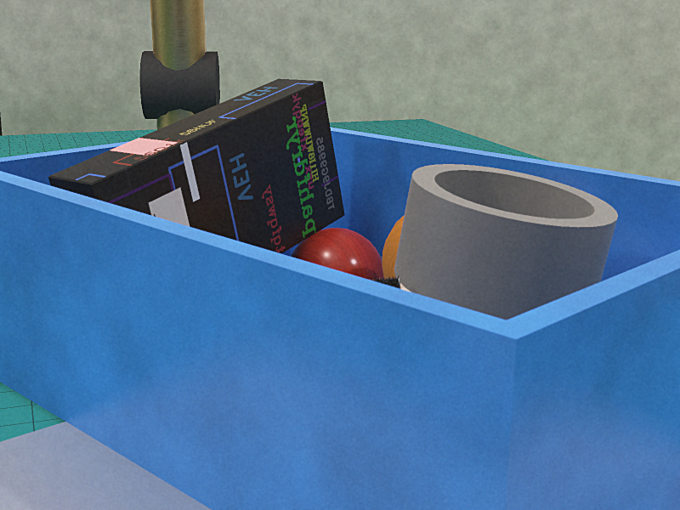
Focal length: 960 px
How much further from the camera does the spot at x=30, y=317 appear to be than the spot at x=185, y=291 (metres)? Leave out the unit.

0.105

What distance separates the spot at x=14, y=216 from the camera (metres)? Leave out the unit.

0.494

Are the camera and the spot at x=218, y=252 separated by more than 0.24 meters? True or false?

True

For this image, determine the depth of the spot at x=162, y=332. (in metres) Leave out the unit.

0.417

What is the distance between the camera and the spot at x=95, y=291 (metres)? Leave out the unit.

0.451

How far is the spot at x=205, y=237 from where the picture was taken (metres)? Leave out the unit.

0.391

